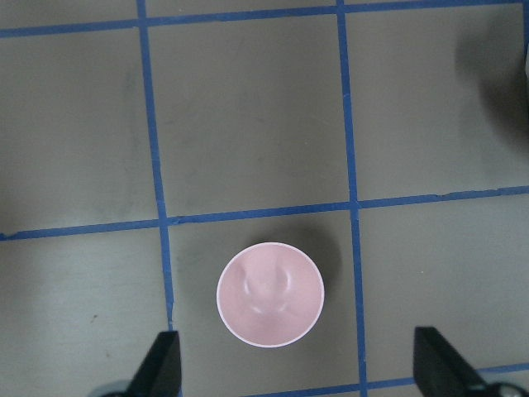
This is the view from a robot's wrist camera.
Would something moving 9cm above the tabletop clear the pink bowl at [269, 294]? Yes.
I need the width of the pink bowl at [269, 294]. 12.0cm.
